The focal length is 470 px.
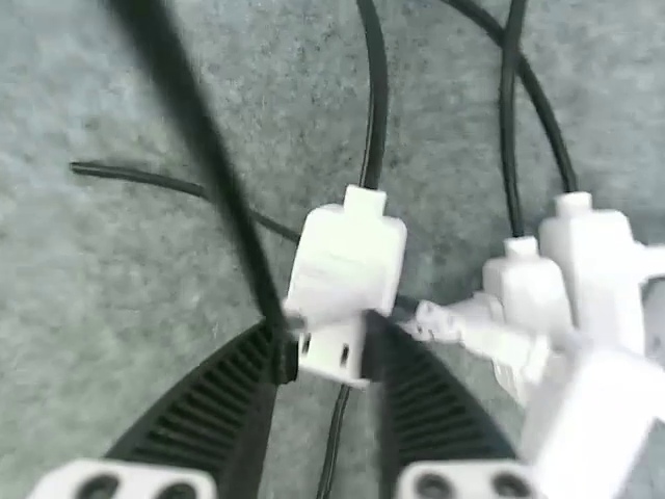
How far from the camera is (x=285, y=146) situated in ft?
0.551

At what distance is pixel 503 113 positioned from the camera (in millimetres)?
172

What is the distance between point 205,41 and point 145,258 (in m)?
0.078

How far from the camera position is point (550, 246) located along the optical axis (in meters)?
0.165

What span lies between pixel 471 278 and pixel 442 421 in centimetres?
9.6

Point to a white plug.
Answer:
[345,265]

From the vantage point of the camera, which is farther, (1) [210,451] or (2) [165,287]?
(2) [165,287]

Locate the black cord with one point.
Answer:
(371, 94)

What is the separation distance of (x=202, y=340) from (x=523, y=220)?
128mm

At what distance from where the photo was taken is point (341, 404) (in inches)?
6.99

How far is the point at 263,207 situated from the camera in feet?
0.555

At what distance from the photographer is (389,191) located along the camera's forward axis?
0.173 metres

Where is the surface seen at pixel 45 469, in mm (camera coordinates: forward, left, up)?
(171, 109, -81)

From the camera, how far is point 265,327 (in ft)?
0.384

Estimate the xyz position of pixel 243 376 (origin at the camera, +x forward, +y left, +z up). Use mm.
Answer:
(100, 21, -27)

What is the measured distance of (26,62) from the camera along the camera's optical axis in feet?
0.515

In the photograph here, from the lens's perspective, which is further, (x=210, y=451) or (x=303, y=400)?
(x=303, y=400)

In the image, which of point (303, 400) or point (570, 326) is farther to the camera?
point (303, 400)
